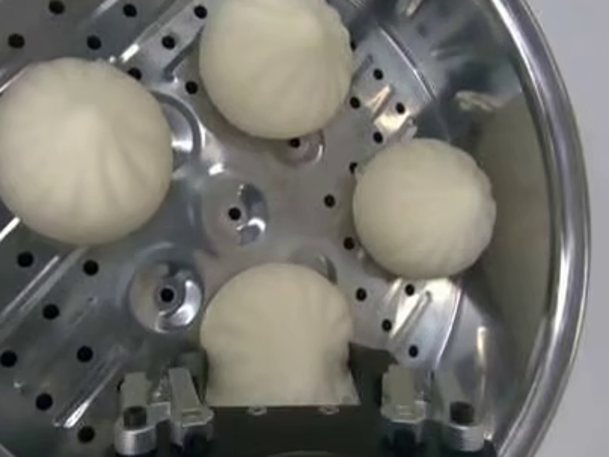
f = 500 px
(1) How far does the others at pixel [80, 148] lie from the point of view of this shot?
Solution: ~162 mm
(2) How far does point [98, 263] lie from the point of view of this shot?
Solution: ~213 mm
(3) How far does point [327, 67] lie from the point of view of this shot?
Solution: ~221 mm
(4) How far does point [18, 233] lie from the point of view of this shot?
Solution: ~201 mm
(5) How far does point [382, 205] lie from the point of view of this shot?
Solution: ~248 mm
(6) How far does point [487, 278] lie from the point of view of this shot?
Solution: ~269 mm
